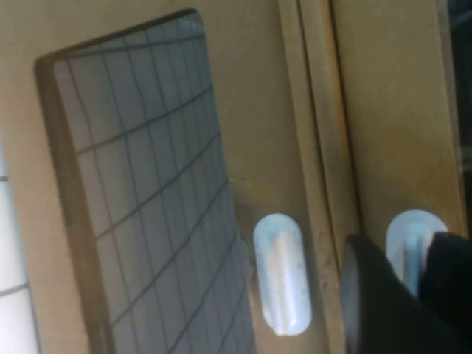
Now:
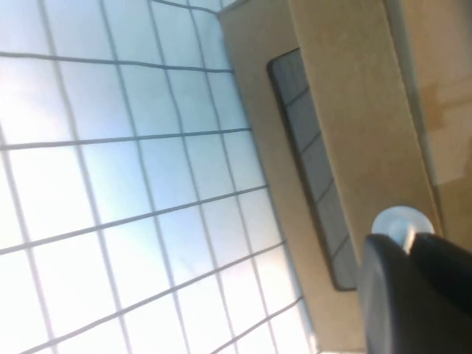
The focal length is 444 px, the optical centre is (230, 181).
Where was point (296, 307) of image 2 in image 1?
out of view
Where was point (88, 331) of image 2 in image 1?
out of view
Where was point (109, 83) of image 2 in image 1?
out of view
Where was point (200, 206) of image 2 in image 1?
out of view
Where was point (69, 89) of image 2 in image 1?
out of view
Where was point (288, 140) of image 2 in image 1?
[69, 212]
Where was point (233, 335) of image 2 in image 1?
out of view
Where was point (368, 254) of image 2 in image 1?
on the gripper
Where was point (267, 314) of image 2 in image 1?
out of view
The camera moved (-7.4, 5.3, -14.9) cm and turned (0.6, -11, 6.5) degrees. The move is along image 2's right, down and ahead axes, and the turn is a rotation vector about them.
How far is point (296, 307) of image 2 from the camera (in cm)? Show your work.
Same point in image 1: out of view, so can't triangulate
Depth ≈ 37.6 cm
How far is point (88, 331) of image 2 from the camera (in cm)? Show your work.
Same point in image 1: out of view, so can't triangulate
Depth ≈ 24.1 cm
